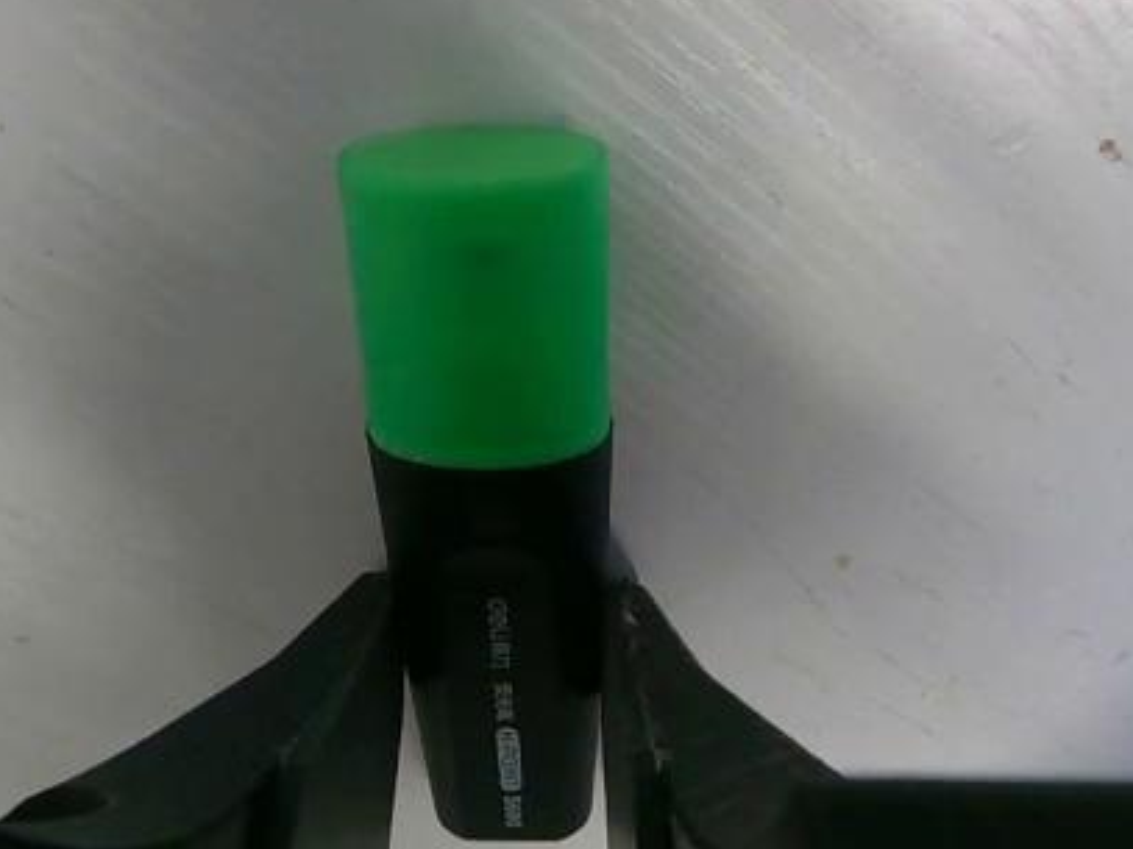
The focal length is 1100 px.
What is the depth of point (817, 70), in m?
0.11
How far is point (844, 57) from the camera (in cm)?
10.7
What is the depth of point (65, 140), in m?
0.11
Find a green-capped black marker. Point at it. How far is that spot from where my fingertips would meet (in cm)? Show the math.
Where the fingertips would meet: at (504, 604), depth ~ 14.9 cm
Green-capped black marker: at (474, 221), depth ~ 10.2 cm
Ahead = object depth - fingertip depth = 10.2 - 14.9 = -4.7 cm
Right of the fingertips ~ -0.1 cm
Down from the fingertips ~ -4.1 cm
Distance = sqrt(ahead**2 + right**2 + down**2) = sqrt((-4.7)**2 + (-0.1)**2 + (-4.1)**2) = 6.2 cm
